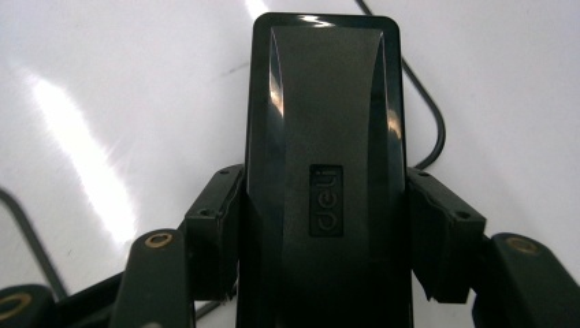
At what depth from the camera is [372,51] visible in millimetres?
85

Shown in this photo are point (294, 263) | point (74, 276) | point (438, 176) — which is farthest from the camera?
point (438, 176)

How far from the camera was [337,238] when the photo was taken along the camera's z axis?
0.234 ft

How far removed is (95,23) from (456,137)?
0.529 feet

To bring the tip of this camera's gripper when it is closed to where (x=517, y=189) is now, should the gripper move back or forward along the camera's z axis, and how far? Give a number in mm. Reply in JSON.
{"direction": "forward", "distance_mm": 20}

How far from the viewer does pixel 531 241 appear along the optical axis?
0.061 metres

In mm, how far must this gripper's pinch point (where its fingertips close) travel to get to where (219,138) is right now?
40

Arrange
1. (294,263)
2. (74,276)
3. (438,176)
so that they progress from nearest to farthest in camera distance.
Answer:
(294,263), (74,276), (438,176)

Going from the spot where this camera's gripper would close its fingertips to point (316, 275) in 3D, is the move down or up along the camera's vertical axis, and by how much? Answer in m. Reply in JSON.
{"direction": "down", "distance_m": 0.020}

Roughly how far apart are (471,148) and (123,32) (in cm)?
15.7

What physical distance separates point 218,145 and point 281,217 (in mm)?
54

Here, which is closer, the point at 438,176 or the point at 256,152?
the point at 256,152

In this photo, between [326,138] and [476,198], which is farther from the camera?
[476,198]

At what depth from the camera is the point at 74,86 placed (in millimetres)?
115

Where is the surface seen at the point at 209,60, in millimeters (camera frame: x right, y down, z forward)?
(-33, -43, 123)

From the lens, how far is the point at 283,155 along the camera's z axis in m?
0.077

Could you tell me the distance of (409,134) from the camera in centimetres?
12.7

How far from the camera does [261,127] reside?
81 millimetres

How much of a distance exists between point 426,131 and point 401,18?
0.058m

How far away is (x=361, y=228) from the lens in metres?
0.072

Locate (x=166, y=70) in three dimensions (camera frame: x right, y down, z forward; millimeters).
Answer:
(-50, -38, 120)

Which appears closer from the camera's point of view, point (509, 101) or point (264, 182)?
point (264, 182)

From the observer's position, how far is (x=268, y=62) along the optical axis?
0.086 meters

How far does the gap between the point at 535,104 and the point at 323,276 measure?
0.143 metres

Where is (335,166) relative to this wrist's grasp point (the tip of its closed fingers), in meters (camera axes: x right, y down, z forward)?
(0.003, -0.006, -0.036)

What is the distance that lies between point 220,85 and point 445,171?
10.2cm

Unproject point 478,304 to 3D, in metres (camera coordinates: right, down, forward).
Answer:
(0.040, 0.030, 0.063)
